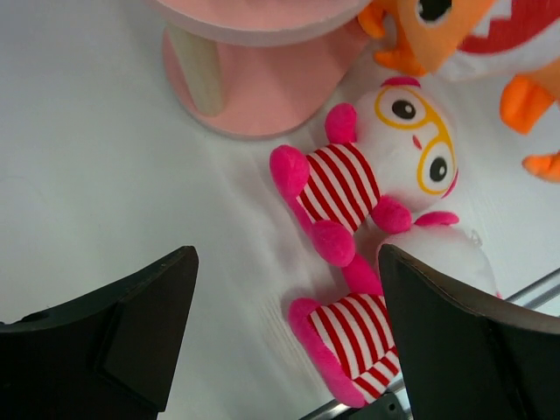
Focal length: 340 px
Relative to my fingertips, how far to the side is the orange fish-like stuffed toy at (459,39)? In millimetres, please.
Answer:
Right: 102 mm.
Determine the axial distance between the fingertips and the orange fish-like stuffed toy at (459,39). In millimetres, please.
Answer:
127 mm.
